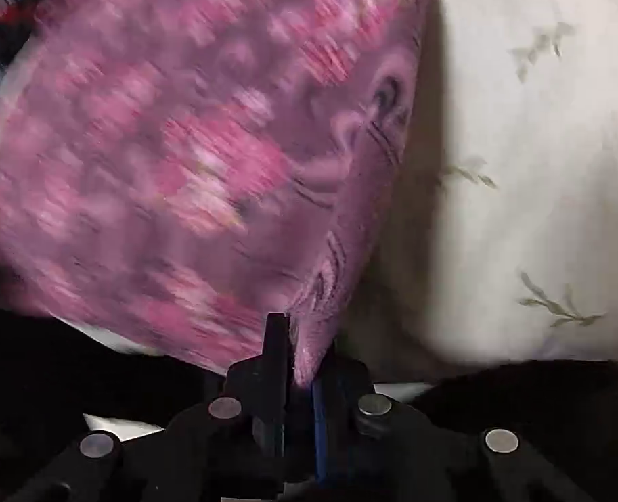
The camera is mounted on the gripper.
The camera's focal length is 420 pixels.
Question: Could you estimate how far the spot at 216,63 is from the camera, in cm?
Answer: 15 cm

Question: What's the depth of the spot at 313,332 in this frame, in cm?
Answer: 9 cm

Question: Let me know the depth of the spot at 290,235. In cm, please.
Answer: 13 cm

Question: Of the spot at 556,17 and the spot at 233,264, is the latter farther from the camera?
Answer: yes

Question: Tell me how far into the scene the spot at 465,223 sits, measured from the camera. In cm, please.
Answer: 11 cm

